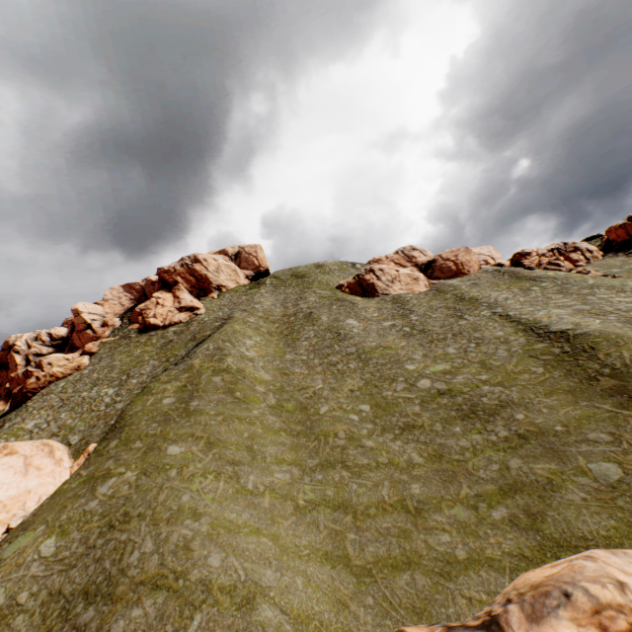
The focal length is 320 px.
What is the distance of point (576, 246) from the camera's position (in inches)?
1998

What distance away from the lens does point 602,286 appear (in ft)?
118

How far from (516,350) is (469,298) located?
51.3 ft

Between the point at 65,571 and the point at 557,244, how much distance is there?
223 feet

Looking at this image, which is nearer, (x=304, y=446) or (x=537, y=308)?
(x=304, y=446)

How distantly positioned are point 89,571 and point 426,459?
59.1 ft

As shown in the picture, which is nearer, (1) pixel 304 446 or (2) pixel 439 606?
(2) pixel 439 606

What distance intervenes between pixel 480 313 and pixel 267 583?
33.7 metres

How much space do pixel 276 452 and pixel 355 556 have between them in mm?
8738

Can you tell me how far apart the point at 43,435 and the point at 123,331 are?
27.8 m

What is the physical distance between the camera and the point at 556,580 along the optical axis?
33.7 feet

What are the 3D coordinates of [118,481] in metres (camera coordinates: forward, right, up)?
(18.97, -11.83, -9.93)

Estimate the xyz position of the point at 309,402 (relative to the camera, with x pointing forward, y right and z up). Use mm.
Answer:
(28328, -575, -7746)

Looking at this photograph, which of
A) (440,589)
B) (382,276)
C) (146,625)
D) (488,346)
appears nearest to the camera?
(146,625)

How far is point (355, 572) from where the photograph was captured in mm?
13852

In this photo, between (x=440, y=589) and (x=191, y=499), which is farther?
(x=191, y=499)

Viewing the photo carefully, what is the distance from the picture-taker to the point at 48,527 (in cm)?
1681

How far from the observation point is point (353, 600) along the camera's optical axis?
12.7 metres

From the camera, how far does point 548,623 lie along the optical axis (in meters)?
9.23

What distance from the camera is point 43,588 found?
46.0 feet

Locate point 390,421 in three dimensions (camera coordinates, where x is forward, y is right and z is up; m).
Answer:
(24.09, 5.68, -8.02)

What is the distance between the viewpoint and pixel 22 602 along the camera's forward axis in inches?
536

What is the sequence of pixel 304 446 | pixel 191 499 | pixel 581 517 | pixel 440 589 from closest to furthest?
pixel 440 589 → pixel 581 517 → pixel 191 499 → pixel 304 446
